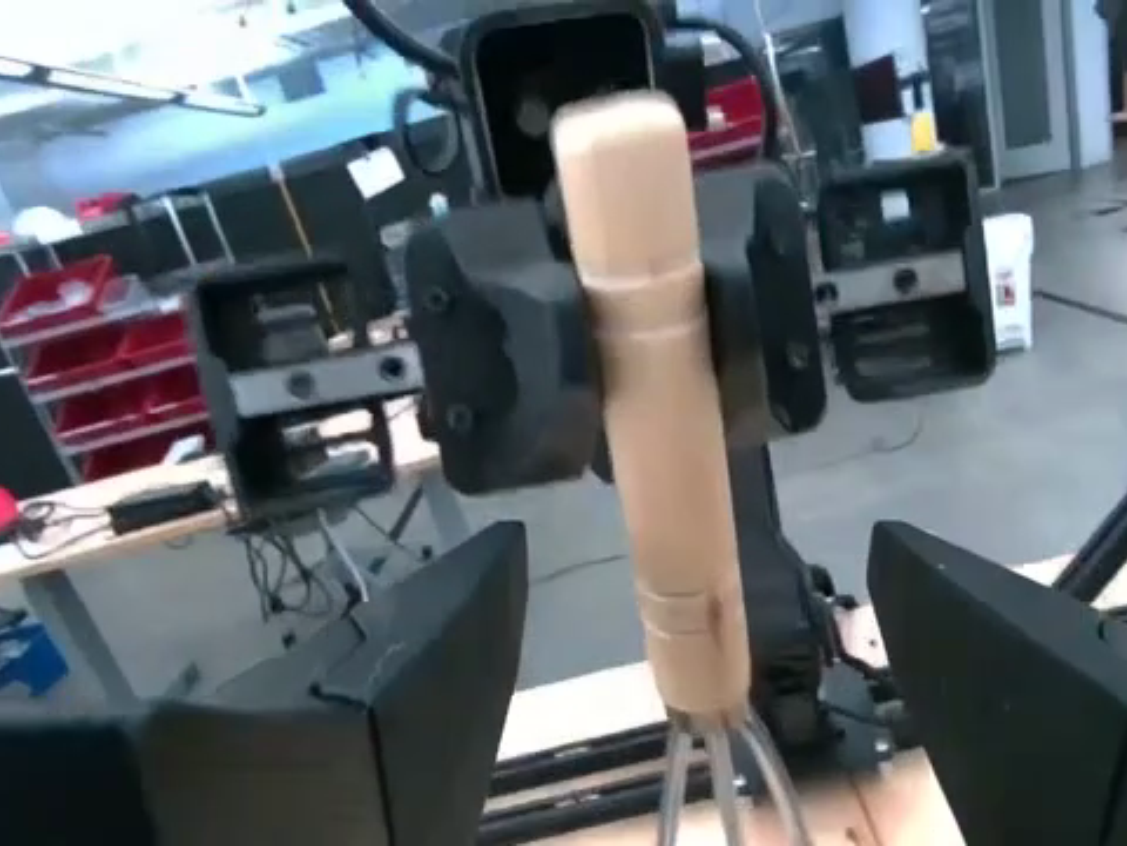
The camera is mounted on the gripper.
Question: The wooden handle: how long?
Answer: 9.3 cm

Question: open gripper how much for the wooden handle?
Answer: 1.6 cm

